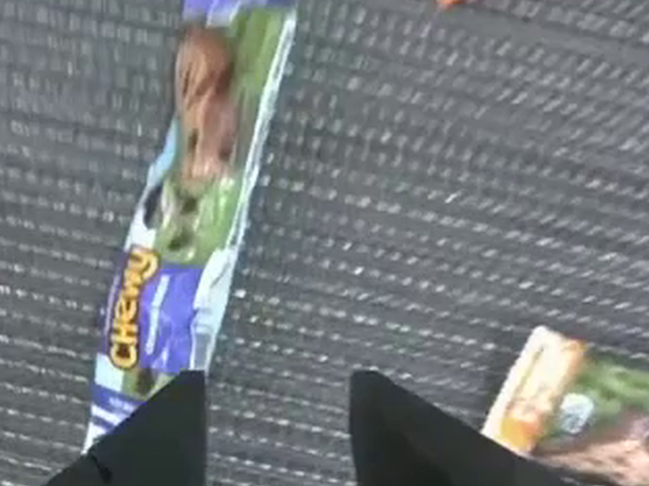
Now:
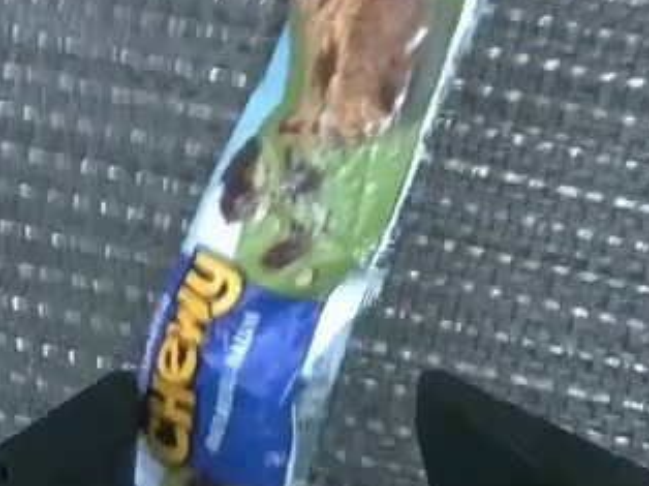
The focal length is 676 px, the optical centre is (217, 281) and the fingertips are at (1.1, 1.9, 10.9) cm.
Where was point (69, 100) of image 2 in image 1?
[51, 144]
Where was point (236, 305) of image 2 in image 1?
[156, 273]
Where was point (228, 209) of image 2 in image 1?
[147, 221]
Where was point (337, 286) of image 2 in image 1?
[210, 257]
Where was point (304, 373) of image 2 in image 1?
[195, 307]
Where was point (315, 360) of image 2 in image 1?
[200, 300]
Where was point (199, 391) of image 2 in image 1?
[139, 324]
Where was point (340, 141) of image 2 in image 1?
[202, 181]
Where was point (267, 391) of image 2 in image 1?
[177, 320]
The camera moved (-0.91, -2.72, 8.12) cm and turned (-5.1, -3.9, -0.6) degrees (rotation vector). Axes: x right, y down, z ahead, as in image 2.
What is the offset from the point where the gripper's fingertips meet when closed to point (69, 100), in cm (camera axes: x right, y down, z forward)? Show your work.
Match in image 1: (51, 144)
Lens distortion: small
With the camera's turn undone = (51, 144) rotated by (5.1, 3.9, 0.6) degrees = (98, 81)
Disparity in x = 98 - 69 = 29 px
Pixels from centre = 98 - 217 = -119 px
Depth = (focal length · move right - pixels from centre · move ahead) / disparity = (676 · (-0.91) - (-119) · 8.12) / 29 = (-615.16 - (-966.28)) / 29 = 351.12 / 29 = 12.1 cm
Right of the camera = (x - centre x) · depth / focal length = (69 - 217) · 12.1 / 676 = -2.6 cm
Down from the camera = (y - centre y) · depth / focal length = (100 - 281) · 12.1 / 676 = -3.2 cm
Offset = (right, down, depth) - fingertips = (-2.6, -3.2, 12.1) - (1.1, 1.9, 10.9) = (-3.7, -5.1, 1.2) cm
Between the fingers? no
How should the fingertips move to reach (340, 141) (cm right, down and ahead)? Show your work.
Match in image 1: (202, 181)
Lens distortion: small
With the camera's turn undone = (202, 181) rotated by (5.1, 3.9, 0.6) degrees = (250, 118)
Disparity in x = 250 - 340 = -90 px
Pixels from centre = 250 - 217 = 33 px
Depth = (focal length · move right - pixels from centre · move ahead) / disparity = (676 · (-0.91) - 33 · 8.12) / (-90) = (-615.16 - 267.96) / (-90) = -883.12 / (-90) = 9.8 cm
Right of the camera = (x - centre x) · depth / focal length = (340 - 217) · 9.8 / 676 = 1.8 cm
Down from the camera = (y - centre y) · depth / focal length = (141 - 281) · 9.8 / 676 = -2.0 cm
Offset = (right, down, depth) - fingertips = (1.8, -2.0, 9.8) - (1.1, 1.9, 10.9) = (0.7, -3.9, -1.1) cm
Between the fingers? no
